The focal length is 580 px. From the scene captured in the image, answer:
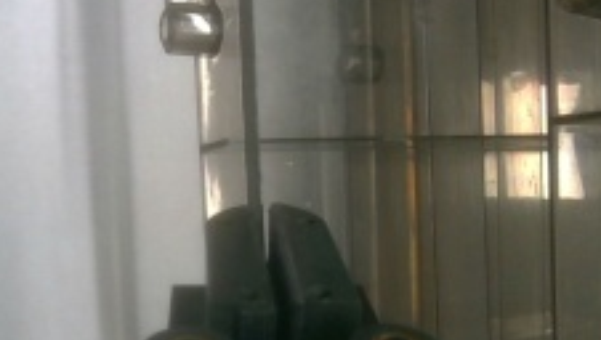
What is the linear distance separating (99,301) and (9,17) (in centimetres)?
8.0

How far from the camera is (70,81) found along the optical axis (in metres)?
0.15

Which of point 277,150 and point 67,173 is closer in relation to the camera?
point 67,173

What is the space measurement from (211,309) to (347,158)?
0.392 feet

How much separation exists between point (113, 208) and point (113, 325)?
3.3cm

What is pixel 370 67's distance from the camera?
7.62 inches

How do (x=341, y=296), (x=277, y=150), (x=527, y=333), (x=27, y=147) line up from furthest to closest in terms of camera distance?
1. (x=527, y=333)
2. (x=277, y=150)
3. (x=27, y=147)
4. (x=341, y=296)

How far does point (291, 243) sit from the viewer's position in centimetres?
8.9

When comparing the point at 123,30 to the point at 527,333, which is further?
the point at 527,333

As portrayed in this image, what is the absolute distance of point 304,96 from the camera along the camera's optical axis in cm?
18.4

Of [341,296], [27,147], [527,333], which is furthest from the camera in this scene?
[527,333]

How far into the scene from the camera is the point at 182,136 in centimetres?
16.8

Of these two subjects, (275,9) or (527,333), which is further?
(527,333)

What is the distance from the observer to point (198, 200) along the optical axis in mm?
169

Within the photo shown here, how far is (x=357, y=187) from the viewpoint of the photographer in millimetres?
190

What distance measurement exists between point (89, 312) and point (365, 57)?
11.6cm

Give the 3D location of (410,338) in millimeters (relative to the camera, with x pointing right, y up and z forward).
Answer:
(13, -21, 73)

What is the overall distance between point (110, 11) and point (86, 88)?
23 millimetres

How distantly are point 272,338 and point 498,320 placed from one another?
0.15 metres

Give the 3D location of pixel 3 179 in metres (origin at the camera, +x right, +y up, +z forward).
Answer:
(-0.077, -0.002, 0.140)

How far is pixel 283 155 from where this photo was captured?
18.1 cm

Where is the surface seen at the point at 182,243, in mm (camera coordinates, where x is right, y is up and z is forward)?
(-35, -21, 166)

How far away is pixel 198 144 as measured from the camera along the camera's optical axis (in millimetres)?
170
